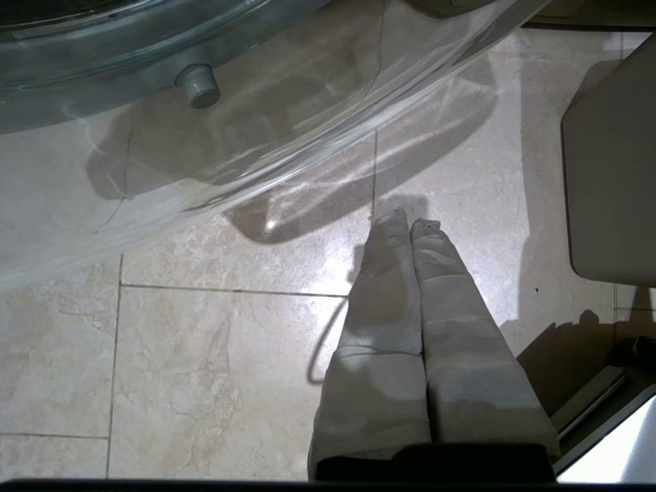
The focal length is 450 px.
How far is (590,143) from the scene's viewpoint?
1.654ft

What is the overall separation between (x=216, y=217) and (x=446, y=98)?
1.182ft

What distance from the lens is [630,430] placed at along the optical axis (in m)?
0.329

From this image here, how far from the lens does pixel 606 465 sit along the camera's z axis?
0.332 metres

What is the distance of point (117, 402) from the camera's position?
645 mm

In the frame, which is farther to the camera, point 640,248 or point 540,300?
point 540,300

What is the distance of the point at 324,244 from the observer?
622mm

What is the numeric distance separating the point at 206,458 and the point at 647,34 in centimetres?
86.4

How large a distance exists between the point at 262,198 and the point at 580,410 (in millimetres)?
458

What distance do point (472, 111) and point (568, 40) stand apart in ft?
0.558

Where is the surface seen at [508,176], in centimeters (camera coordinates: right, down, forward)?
(25.1, -9.7, 60.2)

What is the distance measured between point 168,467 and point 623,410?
57.5cm

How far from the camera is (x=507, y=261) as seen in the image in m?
0.598

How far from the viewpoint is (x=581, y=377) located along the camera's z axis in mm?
583

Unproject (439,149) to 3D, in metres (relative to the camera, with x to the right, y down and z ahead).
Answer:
(0.156, -0.134, 0.612)

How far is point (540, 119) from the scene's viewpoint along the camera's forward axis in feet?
1.971

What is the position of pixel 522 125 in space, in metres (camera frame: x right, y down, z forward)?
(0.272, -0.169, 0.603)

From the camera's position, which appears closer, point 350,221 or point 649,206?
point 649,206

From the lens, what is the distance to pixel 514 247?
0.598m

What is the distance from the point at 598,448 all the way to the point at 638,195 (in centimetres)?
23.8
